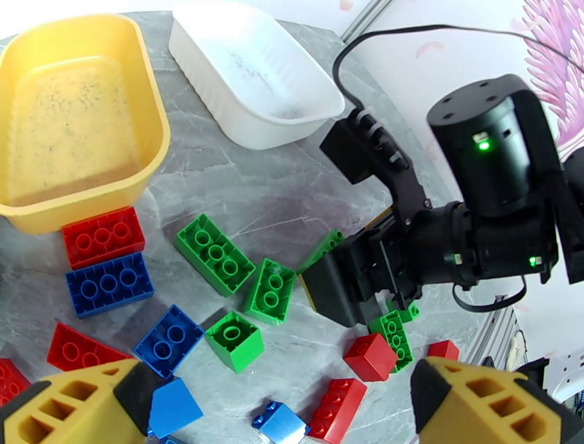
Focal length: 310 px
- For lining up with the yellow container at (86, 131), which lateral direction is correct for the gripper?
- Left.
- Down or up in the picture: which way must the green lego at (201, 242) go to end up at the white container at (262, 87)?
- Up.
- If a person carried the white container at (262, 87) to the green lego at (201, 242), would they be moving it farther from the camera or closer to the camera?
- Closer.
